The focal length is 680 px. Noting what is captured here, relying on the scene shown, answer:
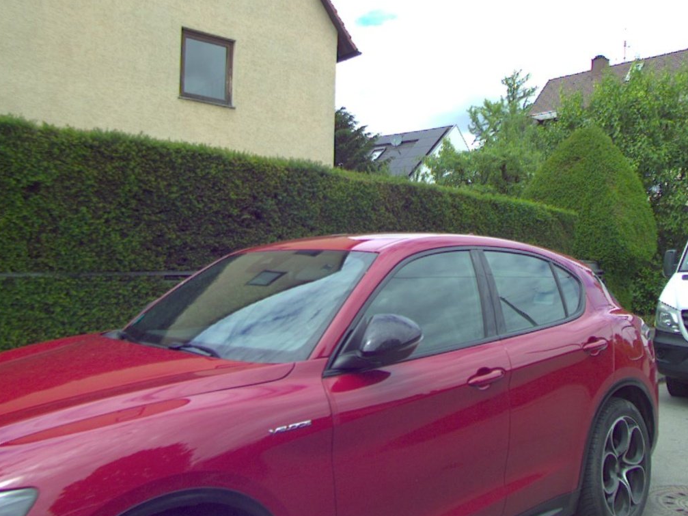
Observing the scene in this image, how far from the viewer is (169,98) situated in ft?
42.2

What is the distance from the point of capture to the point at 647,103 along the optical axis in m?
15.5

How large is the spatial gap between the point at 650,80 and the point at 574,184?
474 centimetres

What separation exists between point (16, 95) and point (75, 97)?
1.01 meters

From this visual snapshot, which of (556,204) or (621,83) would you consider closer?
(556,204)

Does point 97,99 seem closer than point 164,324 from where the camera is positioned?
No

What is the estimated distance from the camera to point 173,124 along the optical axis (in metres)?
12.9

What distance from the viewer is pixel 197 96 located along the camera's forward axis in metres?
13.2

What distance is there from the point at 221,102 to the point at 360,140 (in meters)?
21.8

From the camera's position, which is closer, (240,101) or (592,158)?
(592,158)

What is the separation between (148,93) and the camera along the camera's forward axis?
496 inches

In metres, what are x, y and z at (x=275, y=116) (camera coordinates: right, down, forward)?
(-1.49, -2.93, 14.45)

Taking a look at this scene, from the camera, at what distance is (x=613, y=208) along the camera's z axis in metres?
12.1

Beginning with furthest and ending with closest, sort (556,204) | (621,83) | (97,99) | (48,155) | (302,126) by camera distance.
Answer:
(621,83) → (302,126) → (556,204) → (97,99) → (48,155)

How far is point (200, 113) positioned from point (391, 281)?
1125 cm

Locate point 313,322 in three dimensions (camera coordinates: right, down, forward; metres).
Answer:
(-0.20, 0.39, 4.28)

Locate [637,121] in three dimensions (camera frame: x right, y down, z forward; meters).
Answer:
(6.86, -3.09, 16.21)

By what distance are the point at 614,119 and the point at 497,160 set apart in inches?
168

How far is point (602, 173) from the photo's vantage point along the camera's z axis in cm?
1245

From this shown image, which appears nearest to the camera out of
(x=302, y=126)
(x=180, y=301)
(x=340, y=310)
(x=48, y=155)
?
(x=180, y=301)

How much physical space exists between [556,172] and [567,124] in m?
4.05

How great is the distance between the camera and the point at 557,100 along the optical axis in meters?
16.9

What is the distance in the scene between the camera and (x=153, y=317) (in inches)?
140
